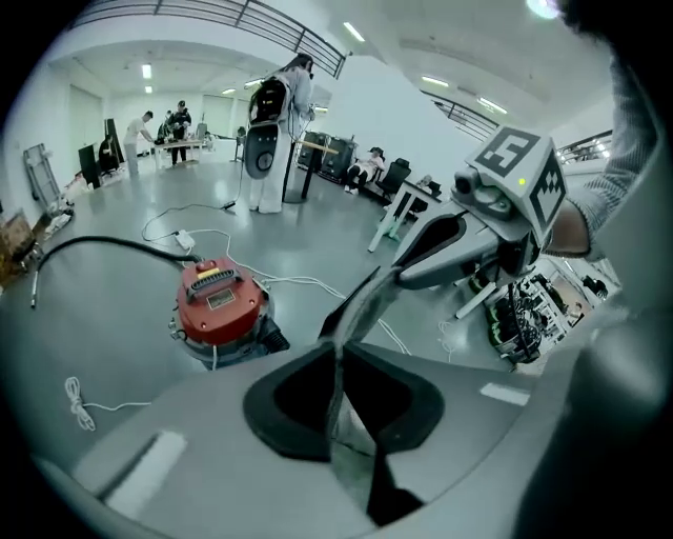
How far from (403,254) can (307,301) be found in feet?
2.723

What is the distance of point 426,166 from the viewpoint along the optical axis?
10.052 ft

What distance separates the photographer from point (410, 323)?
108.5 centimetres

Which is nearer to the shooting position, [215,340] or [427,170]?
[215,340]

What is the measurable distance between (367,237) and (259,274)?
132.8 cm

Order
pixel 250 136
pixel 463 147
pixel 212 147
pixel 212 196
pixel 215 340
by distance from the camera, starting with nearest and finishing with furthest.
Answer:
pixel 215 340, pixel 250 136, pixel 212 196, pixel 463 147, pixel 212 147

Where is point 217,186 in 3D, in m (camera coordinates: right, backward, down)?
(-1.593, -1.693, -1.078)

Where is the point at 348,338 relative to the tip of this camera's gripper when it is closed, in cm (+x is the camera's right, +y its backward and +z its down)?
(0.1, -0.3, 0.0)

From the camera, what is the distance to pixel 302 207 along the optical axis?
74.62 inches

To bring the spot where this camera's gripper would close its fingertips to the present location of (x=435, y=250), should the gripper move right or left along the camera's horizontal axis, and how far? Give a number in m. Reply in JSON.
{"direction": "right", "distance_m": 0.087}

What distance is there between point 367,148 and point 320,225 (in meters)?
3.166

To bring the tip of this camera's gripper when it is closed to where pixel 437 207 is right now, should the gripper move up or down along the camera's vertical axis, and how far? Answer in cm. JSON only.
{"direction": "up", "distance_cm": 12.6}

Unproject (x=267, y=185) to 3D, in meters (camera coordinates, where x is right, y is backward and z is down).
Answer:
(-0.651, -1.339, -0.774)

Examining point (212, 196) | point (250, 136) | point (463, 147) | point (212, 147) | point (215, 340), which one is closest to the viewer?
point (215, 340)

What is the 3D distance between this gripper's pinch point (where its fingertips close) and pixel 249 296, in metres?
0.329

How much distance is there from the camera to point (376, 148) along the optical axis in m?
3.224

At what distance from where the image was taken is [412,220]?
11.178 ft

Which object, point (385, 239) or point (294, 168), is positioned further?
point (294, 168)

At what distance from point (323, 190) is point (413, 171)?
227.0 cm

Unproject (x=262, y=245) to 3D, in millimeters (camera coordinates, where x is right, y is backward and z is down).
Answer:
(-569, -1150, -167)

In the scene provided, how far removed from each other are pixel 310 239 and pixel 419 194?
1026 millimetres

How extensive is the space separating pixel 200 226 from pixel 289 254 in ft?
2.653

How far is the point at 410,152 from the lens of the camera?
3.063 meters

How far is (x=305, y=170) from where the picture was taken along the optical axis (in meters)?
3.711

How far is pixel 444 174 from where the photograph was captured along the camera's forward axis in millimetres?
2965

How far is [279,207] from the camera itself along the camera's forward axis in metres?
1.590

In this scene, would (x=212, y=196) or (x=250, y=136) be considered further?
(x=212, y=196)
